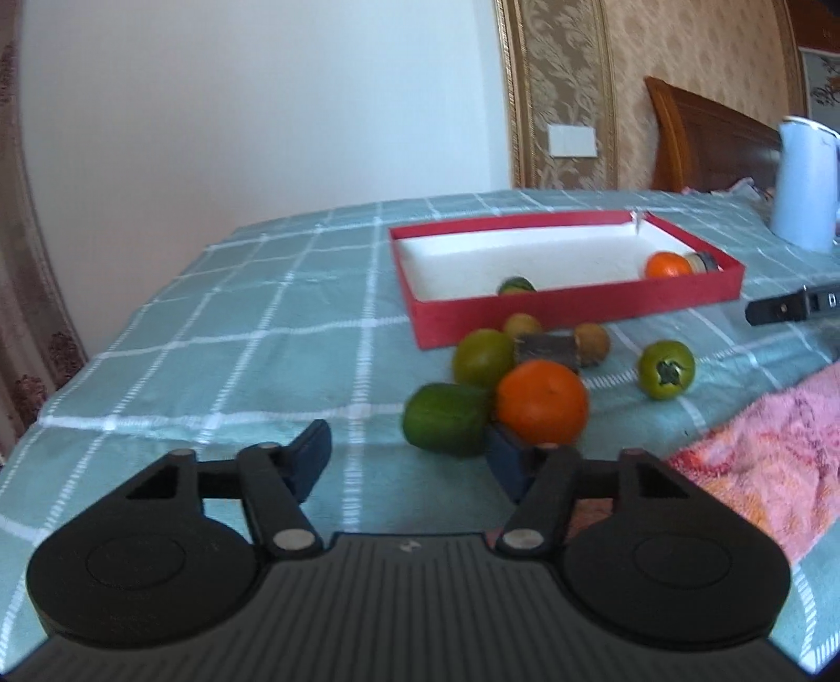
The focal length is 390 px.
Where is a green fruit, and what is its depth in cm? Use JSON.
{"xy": [444, 417], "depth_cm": 16.2}
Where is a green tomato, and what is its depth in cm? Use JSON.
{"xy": [666, 363], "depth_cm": 17.4}
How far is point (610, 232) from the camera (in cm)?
42.3
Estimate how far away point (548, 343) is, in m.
0.194
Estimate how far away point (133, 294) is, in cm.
80.6
